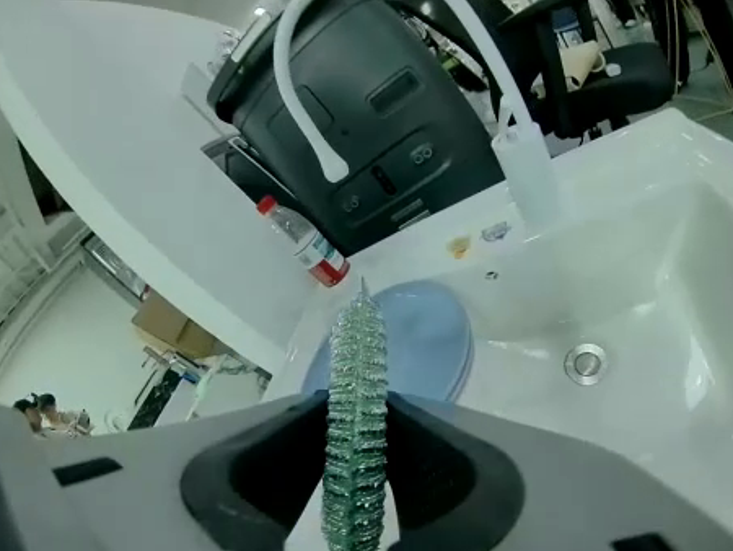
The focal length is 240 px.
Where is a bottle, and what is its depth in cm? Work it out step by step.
Location: (315, 255)
Edges: (264, 199), (340, 279)
Span in pixels = sqrt((340 - 264)**2 + (279 - 199)**2) = 110 px
Physical span ~ 19.0 cm
Distance = focal length * physical span / span in pixels = 240 * 19.0 / 110 = 41.5 cm
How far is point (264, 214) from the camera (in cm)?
38.6
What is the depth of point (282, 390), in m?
0.376
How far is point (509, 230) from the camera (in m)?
0.295
